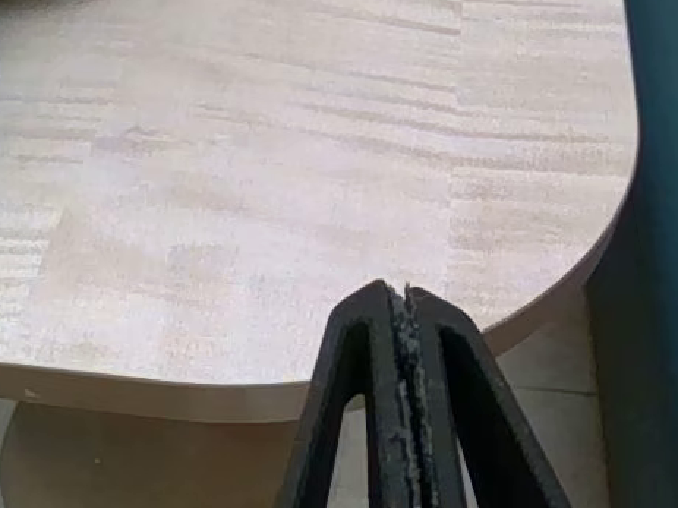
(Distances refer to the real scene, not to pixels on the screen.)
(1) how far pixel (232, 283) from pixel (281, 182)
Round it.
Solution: Around 2 inches
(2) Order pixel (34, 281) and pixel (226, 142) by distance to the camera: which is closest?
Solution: Pixel (34, 281)
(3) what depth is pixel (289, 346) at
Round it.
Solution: Around 11 inches
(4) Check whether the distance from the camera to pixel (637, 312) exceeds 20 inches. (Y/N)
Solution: Y
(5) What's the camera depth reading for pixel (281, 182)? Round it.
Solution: Around 13 inches
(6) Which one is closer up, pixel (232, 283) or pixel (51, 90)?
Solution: Pixel (232, 283)
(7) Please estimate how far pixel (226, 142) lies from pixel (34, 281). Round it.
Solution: Around 4 inches
